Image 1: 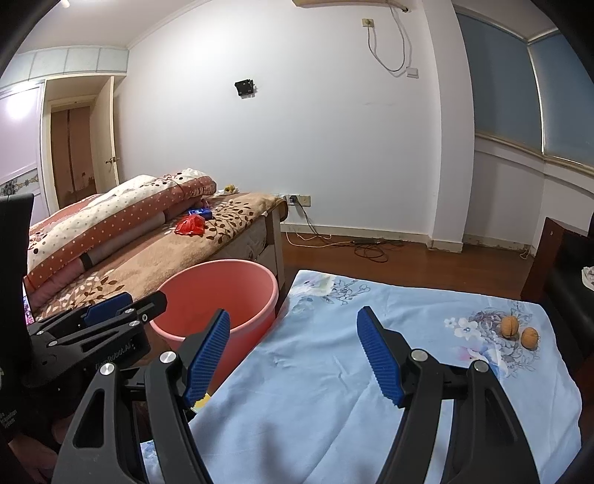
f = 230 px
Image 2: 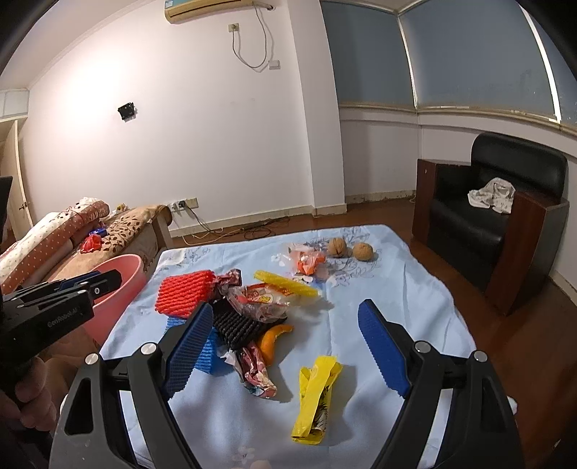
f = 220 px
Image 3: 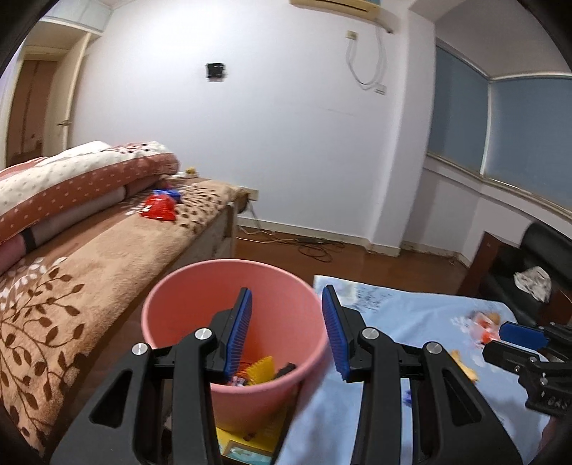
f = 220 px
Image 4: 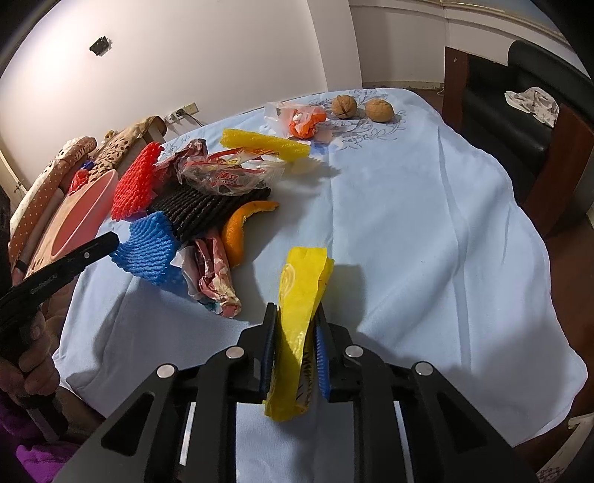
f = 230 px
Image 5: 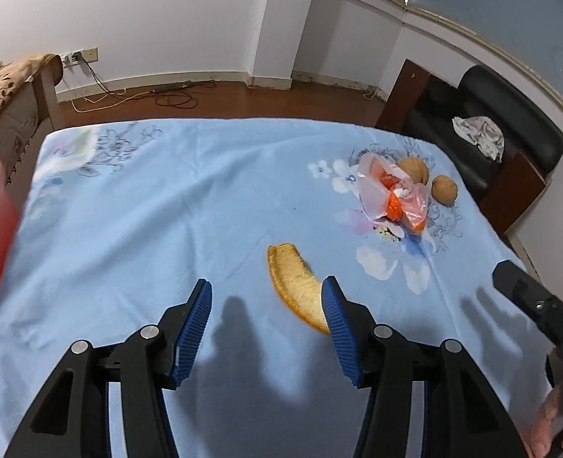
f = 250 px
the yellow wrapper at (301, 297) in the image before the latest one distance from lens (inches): 4.2
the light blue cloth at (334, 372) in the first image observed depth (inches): 9.7
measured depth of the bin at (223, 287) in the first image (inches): 17.6
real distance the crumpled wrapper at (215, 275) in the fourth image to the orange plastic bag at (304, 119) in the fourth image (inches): 7.6
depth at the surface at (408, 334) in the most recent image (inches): 6.0
